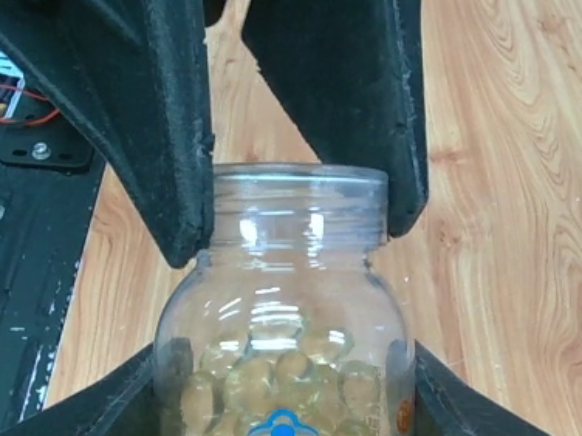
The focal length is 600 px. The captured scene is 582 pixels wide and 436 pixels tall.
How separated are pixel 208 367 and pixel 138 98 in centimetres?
4.5

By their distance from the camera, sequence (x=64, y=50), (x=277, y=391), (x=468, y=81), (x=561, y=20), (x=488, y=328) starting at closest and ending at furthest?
(x=277, y=391)
(x=64, y=50)
(x=488, y=328)
(x=468, y=81)
(x=561, y=20)

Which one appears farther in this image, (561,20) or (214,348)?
(561,20)

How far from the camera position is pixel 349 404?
0.310 ft

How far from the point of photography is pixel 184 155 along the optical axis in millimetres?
94

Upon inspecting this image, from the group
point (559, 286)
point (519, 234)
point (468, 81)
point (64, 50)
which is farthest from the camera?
point (468, 81)

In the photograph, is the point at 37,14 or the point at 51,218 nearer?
the point at 37,14

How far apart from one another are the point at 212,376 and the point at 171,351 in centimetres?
1.1

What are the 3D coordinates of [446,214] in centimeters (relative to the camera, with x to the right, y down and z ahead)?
(12.7, -0.3, 48.7)

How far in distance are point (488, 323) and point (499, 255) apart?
65mm

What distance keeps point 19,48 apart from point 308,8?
0.190ft

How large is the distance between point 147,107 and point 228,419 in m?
0.051

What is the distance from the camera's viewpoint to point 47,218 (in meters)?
0.452

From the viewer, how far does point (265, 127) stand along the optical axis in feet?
1.752

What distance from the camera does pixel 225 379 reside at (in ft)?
0.309

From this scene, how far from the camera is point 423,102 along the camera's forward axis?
0.396 feet

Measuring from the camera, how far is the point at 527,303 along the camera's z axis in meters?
0.438

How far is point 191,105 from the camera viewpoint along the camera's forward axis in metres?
0.094

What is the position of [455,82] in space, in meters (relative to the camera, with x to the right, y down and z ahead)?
(0.161, -0.131, 0.594)

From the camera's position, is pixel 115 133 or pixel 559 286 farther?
pixel 559 286

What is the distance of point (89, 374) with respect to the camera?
379 millimetres

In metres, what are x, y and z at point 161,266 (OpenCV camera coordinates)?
(-0.092, 0.036, 0.434)

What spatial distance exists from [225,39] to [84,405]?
0.551 m
